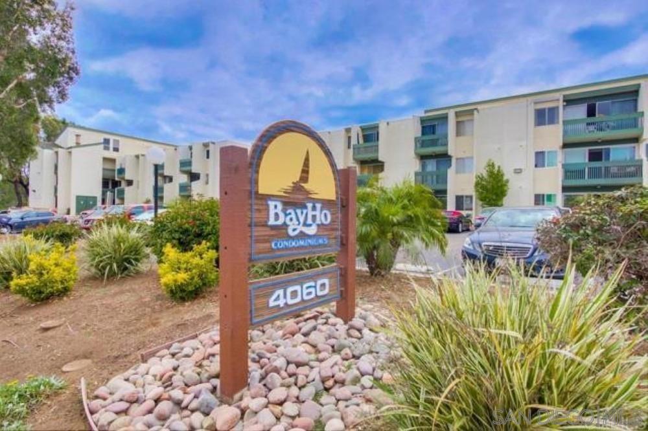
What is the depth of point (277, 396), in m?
2.453
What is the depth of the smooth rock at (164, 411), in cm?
237.3
